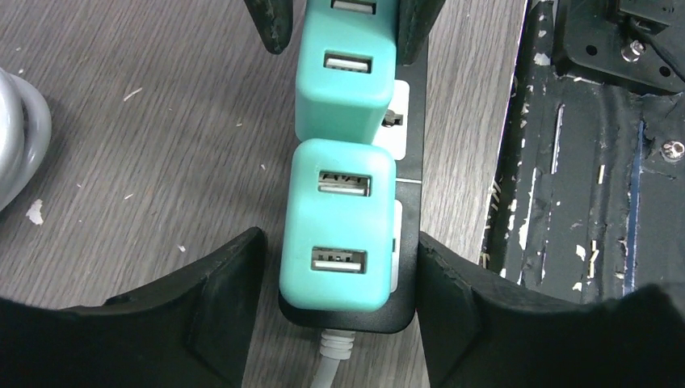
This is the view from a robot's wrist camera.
Question: Where along the depth axis is the socket near (408, 267), counting from the camera? Give it in m. Round it. Digits only.
Answer: 0.12

Question: Which sits closer to the camera, the spot at (638, 266) or the spot at (165, 349), in this frame?
Answer: spot at (165, 349)

Question: Estimate the real-world distance between the spot at (165, 349) and the socket near (408, 267). Give it in m. Round it. Digits only.
Answer: 0.08

Question: checking depth order, the spot at (508, 231) or the spot at (213, 355) nearer the camera?
Answer: spot at (213, 355)

Question: What's the depth of the spot at (375, 102) in this frame? Give it in m. Round it. Digits only.
Answer: 0.09

Question: How far is the spot at (119, 252) from where the picture was taken? Give it in m. Round it. Digits only.
Answer: 0.15

